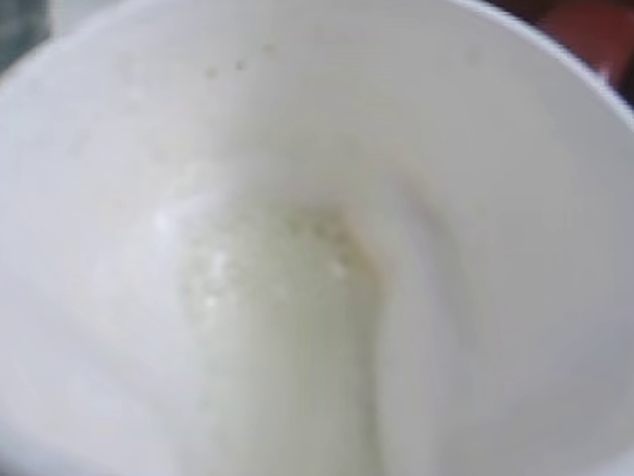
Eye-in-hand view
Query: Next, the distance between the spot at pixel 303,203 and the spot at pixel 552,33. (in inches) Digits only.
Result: 1.8
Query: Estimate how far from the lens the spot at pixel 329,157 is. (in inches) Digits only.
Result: 4.8
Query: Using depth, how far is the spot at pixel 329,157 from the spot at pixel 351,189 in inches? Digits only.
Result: 0.2
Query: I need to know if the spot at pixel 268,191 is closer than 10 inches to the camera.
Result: yes
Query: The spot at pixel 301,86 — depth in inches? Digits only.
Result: 4.5
